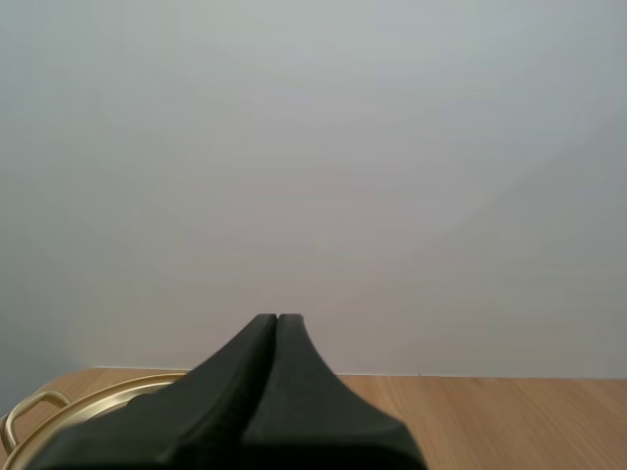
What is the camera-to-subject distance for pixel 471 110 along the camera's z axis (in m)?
0.437

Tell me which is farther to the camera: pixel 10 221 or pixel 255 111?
pixel 10 221

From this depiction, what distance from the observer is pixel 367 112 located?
0.434 meters

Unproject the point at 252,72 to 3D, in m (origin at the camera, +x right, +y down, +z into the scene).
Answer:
(-0.076, -0.180, 0.423)

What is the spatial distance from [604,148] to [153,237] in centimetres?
56.2

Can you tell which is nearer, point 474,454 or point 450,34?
point 474,454

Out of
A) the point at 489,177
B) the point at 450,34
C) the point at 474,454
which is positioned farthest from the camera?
the point at 489,177

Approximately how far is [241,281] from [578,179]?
43.4 centimetres

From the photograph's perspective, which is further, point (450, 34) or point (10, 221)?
point (10, 221)

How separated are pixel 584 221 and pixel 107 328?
2.071 feet

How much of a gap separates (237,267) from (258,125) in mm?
176

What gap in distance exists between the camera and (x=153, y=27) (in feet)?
1.360

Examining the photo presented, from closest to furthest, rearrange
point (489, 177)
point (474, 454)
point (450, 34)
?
point (474, 454)
point (450, 34)
point (489, 177)

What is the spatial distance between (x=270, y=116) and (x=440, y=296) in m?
0.303

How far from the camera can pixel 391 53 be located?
1.368ft

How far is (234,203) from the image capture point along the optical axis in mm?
463

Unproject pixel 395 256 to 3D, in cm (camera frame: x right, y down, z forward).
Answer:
(9.3, 2.7, 47.5)

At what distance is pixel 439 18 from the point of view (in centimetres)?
40.8

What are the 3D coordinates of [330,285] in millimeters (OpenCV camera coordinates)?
(13, 65, 484)

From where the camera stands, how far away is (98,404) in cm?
31.5

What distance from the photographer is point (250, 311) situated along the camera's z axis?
496 millimetres

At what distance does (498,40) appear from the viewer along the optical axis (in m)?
0.417

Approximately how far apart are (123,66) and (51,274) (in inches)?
11.17
